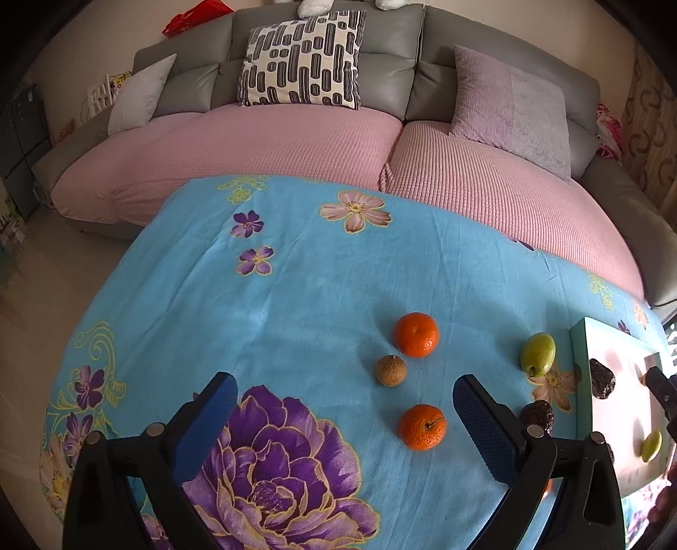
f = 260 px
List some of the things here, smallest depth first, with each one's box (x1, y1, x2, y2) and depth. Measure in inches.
- dark dried date: [519, 400, 554, 434], 6.4 in
- brown longan fruit: [374, 355, 407, 387], 7.6 in

